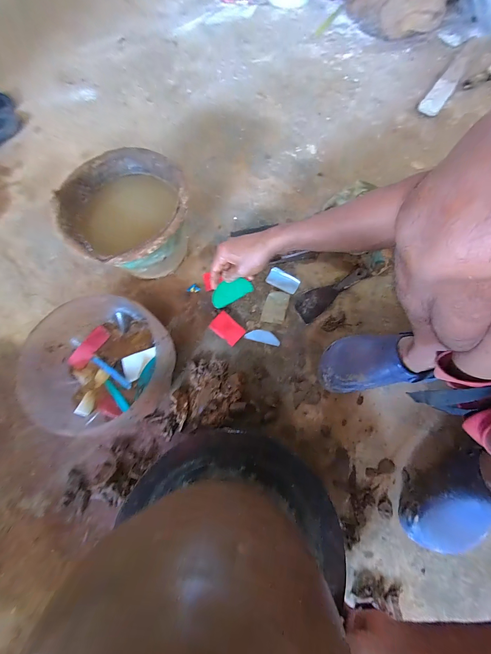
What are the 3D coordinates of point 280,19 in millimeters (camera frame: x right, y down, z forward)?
(129, -1086, 928)

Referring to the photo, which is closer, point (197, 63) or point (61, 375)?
point (61, 375)

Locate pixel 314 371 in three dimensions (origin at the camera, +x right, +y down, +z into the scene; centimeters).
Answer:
(15.0, 9.6, 54.2)

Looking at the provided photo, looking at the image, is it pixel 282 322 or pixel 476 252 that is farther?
pixel 282 322

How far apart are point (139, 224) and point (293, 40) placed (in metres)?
0.90

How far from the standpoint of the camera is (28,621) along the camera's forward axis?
43.3 cm

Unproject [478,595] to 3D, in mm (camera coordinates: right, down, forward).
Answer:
(391, 449, 402)

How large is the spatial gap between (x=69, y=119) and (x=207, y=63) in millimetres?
478

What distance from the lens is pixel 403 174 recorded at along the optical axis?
2.226 ft

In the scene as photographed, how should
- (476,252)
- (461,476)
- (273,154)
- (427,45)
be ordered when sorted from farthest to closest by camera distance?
(427,45) → (273,154) → (461,476) → (476,252)

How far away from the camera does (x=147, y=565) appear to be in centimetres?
21.3

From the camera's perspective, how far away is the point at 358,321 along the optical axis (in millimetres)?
573

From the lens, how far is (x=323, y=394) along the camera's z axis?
52.5 centimetres

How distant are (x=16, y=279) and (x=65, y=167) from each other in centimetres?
34.8

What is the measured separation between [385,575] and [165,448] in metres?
0.44

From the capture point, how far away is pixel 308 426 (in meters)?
0.51

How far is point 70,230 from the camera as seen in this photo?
52.1cm

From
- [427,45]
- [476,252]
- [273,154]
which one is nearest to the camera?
[476,252]

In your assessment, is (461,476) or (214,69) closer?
(461,476)

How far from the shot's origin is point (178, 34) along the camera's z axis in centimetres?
96.7

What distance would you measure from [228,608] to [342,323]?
0.49 metres

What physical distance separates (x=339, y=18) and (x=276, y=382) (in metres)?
1.27

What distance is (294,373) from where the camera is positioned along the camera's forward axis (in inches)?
21.29
